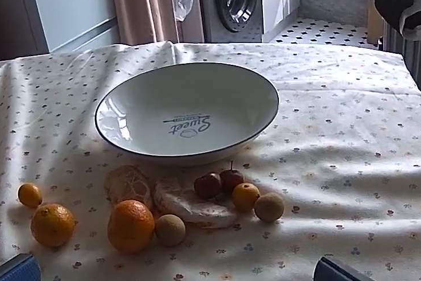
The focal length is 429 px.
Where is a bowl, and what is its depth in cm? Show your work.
Pixel: (187, 113)
Edges: (95, 122), (278, 105)
Apparent size = √((278 − 95)² + (122 − 105)²) = 184 px
Physical size ≈ 20.2 cm
Depth = focal length × physical size ÷ apparent size = 429 × 20.2 ÷ 184 = 47.1 cm
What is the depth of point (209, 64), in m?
0.549
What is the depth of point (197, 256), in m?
0.344
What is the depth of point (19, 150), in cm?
50.2
